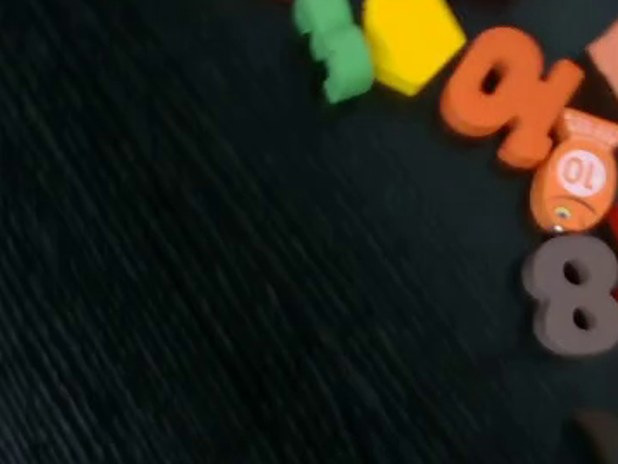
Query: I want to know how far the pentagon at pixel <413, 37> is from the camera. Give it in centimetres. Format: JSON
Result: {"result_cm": 34.8}
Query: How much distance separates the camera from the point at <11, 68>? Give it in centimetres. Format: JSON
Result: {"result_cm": 33.7}
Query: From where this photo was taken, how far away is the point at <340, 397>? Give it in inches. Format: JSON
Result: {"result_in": 12.9}
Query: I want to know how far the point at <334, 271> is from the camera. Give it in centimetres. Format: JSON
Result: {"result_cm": 33.7}
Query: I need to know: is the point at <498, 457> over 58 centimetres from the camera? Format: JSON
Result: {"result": false}
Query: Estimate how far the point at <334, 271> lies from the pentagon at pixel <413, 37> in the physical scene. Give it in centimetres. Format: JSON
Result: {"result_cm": 8.2}
